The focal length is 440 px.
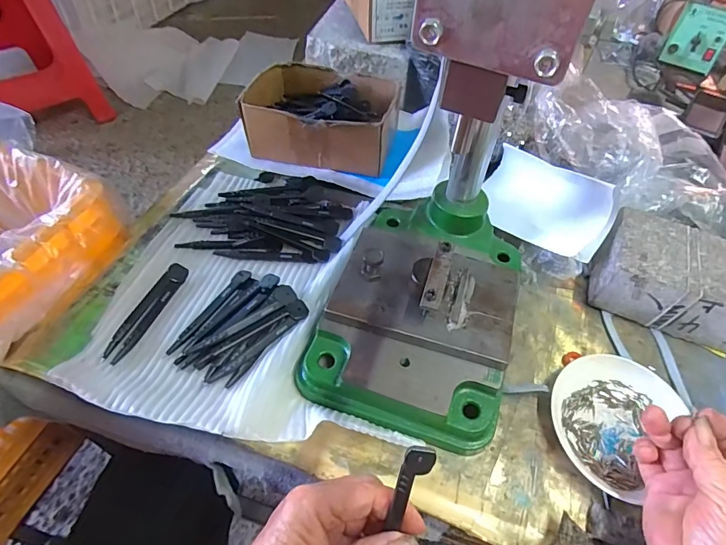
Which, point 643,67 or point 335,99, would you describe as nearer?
point 335,99

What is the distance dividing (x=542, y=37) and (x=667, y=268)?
0.987ft

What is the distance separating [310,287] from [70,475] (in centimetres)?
66.2

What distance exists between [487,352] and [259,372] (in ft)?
0.586

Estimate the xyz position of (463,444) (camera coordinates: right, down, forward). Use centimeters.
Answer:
(7.6, 12.9, 32.5)

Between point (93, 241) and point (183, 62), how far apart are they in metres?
1.306

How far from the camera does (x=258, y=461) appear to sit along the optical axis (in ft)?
1.111

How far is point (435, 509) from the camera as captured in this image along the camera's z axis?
30.2 centimetres

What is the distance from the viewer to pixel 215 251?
43.9 centimetres

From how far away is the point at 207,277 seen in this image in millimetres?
425

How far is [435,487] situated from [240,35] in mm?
1713

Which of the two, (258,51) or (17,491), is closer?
(17,491)

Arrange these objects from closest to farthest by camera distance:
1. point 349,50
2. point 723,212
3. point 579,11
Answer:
point 579,11
point 723,212
point 349,50

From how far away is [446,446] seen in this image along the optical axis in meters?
0.328

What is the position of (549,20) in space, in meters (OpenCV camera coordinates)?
(0.080, -0.109, 0.182)

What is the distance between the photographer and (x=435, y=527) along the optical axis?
1.019 feet

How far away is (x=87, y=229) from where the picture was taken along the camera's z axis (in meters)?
0.432

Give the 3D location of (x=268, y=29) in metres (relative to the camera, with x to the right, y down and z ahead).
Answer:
(-0.345, -0.901, 1.682)

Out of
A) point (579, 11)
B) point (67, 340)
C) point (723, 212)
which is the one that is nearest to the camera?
point (579, 11)

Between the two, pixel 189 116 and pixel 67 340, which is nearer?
pixel 67 340

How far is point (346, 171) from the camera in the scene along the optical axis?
0.521m

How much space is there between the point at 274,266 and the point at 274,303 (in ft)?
0.174

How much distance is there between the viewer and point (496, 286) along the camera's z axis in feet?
1.240
